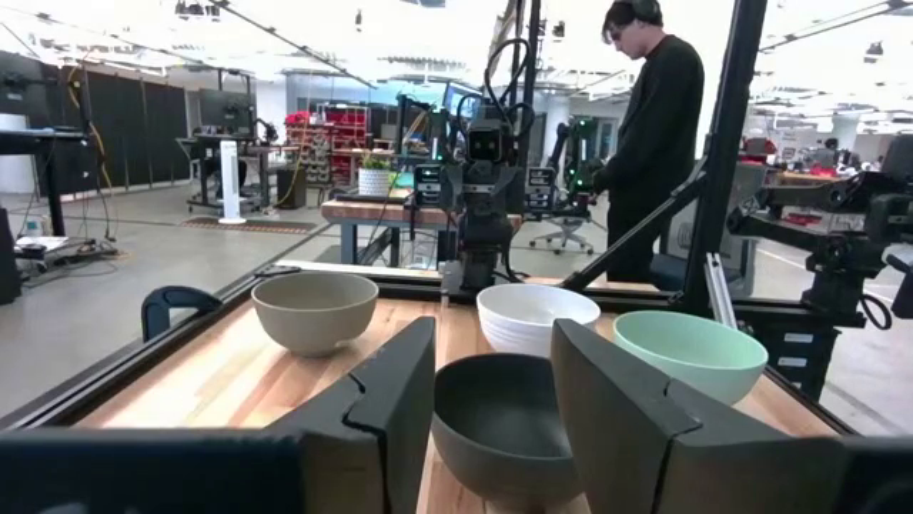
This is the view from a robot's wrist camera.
Prompt: Which vertical adjustment, up or down in the camera picture, aims the jaws straight at the black bowl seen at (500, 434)?
Response: down

Prompt: camera to the black bowl distance pls
Response: about 38.9 centimeters

